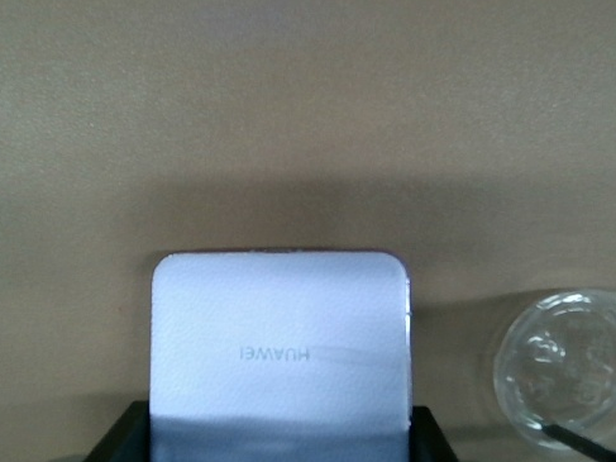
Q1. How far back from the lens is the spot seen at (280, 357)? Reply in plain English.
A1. In this image, the depth of the spot seen at (280, 357) is roughly 0.136 metres.

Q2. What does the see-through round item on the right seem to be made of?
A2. Clear plastic or glass

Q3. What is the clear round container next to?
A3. It is to the right of a pale, flat item with rounded corners.

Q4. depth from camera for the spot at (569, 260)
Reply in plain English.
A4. The distance from the camera to the spot at (569, 260) is 0.176 metres.

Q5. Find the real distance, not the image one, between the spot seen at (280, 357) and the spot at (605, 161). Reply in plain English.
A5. The 3D distance between the spot seen at (280, 357) and the spot at (605, 161) comes to 0.135 metres.

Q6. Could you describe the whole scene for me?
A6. A pale, rounded-corner item with upside-down lettering sits at the bottom of the view, with dark parts on either side of it. To its right is a clear round container with a thin dark object across its edge. Most of the rest is a plain brownish surface with soft shadows.

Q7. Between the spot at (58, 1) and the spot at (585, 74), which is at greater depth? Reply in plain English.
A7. Of the spot at (58, 1) and the spot at (585, 74), the more distant from the viewpoint is the spot at (585, 74).

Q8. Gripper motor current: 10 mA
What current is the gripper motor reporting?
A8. 10 mA

